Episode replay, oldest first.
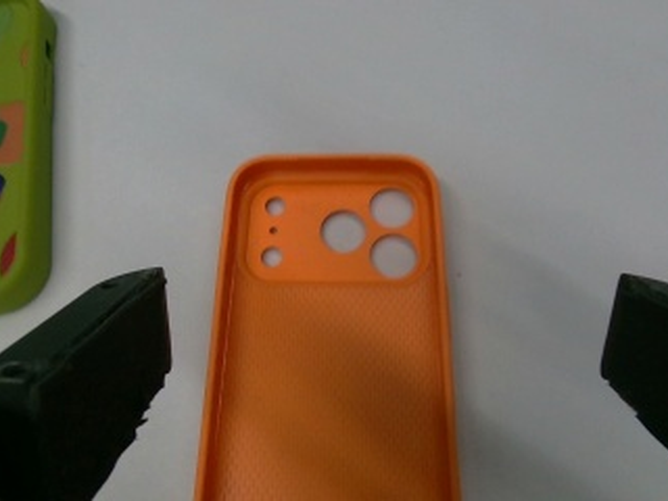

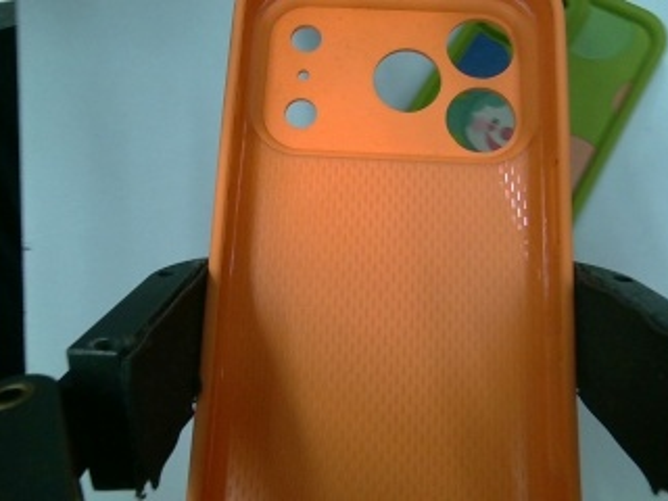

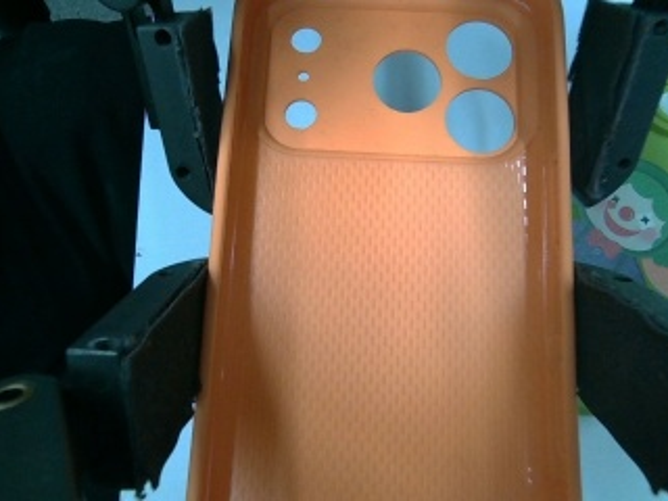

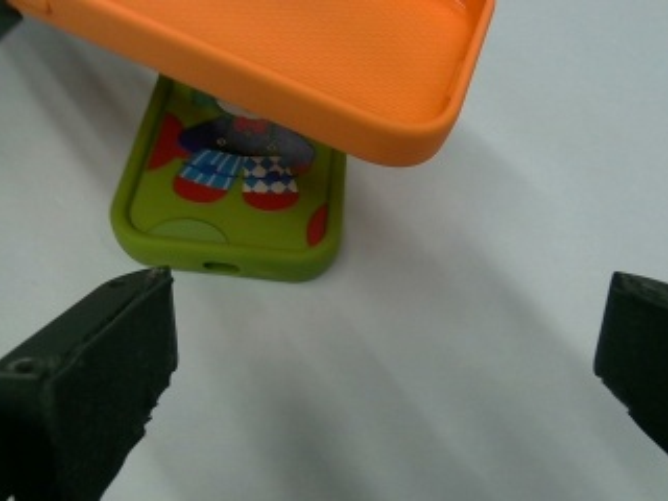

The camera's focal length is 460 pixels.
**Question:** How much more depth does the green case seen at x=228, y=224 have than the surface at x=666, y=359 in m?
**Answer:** about 0.077 metres

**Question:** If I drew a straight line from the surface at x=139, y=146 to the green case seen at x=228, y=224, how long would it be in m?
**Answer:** about 0.044 metres

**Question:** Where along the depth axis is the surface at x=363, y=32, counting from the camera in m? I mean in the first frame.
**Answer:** about 0.205 metres

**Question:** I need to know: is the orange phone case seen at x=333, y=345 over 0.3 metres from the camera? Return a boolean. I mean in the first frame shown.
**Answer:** false

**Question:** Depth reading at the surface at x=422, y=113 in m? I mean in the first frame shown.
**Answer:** about 0.186 metres

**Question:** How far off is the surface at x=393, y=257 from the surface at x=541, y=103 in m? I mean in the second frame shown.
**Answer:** about 0.046 metres

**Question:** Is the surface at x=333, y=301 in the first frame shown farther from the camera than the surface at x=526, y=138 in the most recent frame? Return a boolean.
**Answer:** false

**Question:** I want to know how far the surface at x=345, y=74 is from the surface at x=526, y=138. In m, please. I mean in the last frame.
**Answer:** about 0.120 metres

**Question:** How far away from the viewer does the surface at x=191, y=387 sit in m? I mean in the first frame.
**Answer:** about 0.148 metres

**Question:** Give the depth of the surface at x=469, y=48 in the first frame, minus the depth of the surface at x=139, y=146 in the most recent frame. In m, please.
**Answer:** 0.040 metres

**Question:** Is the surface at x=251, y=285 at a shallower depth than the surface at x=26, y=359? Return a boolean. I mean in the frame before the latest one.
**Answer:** true

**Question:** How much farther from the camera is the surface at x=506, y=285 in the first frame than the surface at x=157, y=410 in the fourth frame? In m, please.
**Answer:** 0.026 metres

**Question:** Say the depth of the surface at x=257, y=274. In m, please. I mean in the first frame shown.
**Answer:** about 0.162 metres

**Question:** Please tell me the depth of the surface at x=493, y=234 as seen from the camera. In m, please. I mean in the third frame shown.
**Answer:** about 0.091 metres

